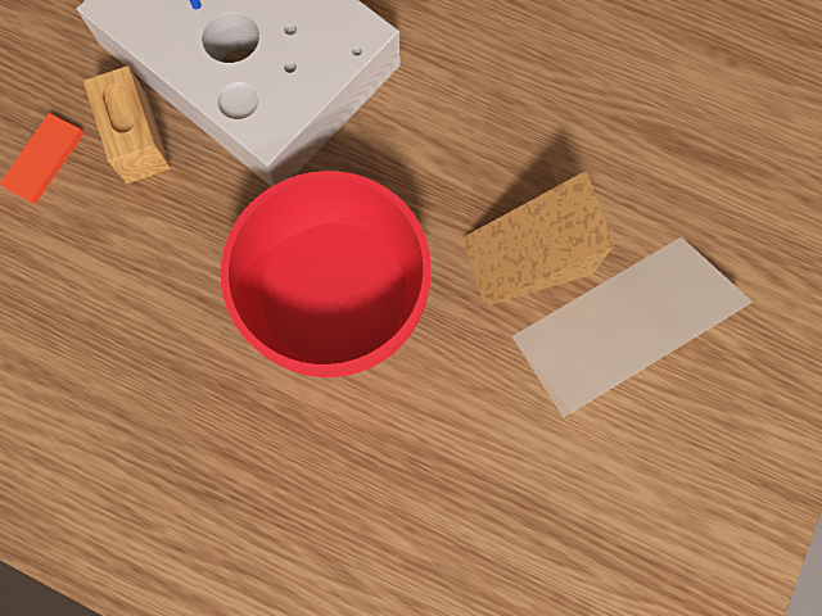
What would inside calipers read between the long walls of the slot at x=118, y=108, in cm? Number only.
1.6
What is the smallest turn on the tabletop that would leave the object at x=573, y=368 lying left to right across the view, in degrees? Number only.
31
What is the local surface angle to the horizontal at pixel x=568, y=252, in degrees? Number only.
39
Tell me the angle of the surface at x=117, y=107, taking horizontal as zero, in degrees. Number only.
0
